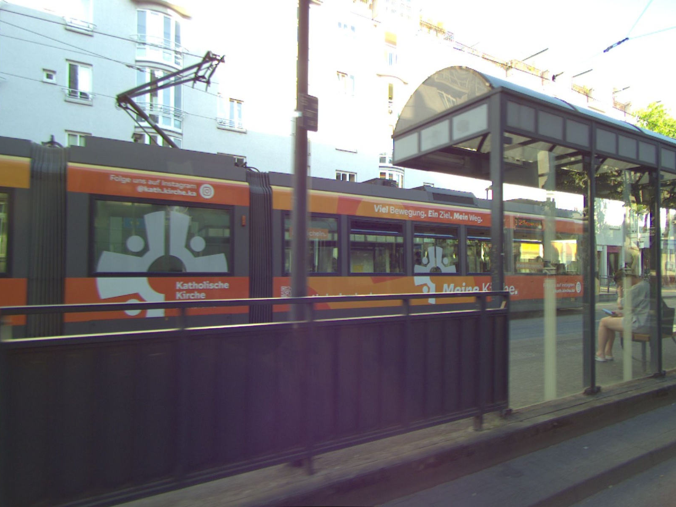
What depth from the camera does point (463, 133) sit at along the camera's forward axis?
12.0ft

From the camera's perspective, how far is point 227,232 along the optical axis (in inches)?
301

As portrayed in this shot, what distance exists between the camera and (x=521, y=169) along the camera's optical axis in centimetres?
566

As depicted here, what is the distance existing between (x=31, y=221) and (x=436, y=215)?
8202mm

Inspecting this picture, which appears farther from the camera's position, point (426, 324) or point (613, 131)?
point (426, 324)

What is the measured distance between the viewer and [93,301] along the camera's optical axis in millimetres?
6448

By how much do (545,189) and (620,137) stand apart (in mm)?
1390

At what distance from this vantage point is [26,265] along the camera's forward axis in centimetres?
612

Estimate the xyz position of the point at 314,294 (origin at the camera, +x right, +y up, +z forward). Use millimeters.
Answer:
(-135, -220, 2336)

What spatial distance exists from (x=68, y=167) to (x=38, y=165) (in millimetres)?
410

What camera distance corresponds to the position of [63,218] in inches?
248

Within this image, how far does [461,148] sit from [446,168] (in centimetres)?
31

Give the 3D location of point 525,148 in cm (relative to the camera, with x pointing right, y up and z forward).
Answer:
(252, 136, 566)

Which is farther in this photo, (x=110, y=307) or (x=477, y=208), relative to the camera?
(x=477, y=208)

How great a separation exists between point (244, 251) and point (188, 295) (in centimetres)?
128

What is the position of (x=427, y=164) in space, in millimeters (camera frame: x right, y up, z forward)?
(1033, 979, 4821)

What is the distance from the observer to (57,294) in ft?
20.6

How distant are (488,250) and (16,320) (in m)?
6.53

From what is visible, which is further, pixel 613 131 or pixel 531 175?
pixel 531 175

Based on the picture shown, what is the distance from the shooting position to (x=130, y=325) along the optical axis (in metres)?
6.69

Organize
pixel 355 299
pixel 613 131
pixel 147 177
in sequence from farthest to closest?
pixel 355 299
pixel 147 177
pixel 613 131

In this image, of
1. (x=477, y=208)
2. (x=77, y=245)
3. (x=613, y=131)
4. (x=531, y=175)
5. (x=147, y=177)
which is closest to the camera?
(x=613, y=131)

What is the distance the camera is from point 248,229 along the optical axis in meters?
7.92
